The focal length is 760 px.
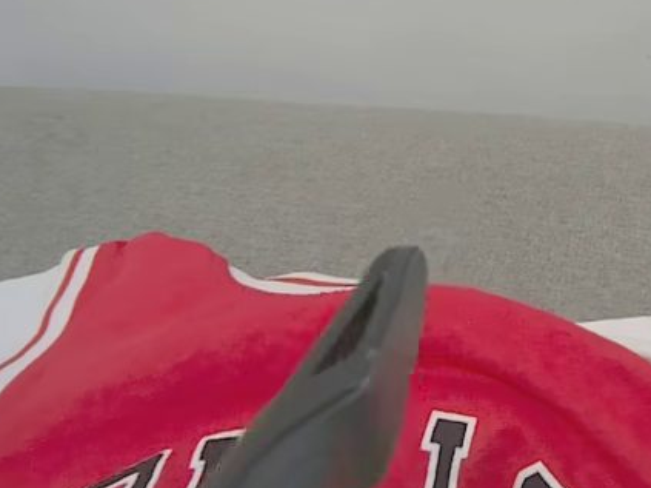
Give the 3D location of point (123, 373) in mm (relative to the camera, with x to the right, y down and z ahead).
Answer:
(-60, 39, 274)

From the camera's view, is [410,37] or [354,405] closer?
[354,405]

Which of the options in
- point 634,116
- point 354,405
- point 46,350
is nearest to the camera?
point 354,405

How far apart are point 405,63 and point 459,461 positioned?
0.536 metres

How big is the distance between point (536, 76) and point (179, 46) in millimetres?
346

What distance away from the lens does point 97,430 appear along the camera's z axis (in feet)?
0.882

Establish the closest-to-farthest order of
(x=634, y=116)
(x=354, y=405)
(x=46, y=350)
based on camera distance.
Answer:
1. (x=354, y=405)
2. (x=46, y=350)
3. (x=634, y=116)

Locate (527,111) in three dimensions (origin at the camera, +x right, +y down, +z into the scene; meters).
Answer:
(0.180, -0.120, 0.681)

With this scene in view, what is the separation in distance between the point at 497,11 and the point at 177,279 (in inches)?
16.94

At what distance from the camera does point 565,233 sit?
1.112ft

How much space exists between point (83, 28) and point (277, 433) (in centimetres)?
79.2

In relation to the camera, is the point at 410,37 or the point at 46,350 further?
the point at 410,37

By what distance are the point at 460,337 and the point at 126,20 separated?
0.644 m

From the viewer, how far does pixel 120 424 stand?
267mm

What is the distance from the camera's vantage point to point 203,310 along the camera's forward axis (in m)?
0.287

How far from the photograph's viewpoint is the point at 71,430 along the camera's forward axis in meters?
0.271

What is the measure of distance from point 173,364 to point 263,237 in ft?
0.365

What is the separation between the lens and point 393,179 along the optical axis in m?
0.400

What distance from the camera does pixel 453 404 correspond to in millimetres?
226

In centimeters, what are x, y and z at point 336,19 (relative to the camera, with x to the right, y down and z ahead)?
(0.6, -20.3, 70.1)

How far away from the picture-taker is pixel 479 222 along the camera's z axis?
0.355 m

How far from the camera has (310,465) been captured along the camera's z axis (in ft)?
0.266
